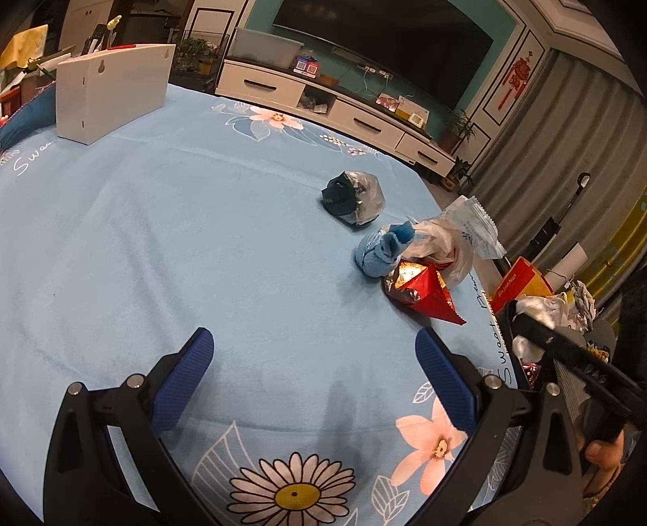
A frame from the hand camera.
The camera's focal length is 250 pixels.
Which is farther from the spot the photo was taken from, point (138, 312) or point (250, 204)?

point (250, 204)

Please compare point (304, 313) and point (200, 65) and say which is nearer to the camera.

point (304, 313)

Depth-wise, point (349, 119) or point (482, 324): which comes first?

point (482, 324)

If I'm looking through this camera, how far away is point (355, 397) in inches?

5.8

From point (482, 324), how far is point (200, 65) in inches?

81.0

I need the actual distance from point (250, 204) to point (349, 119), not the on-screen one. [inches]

66.8

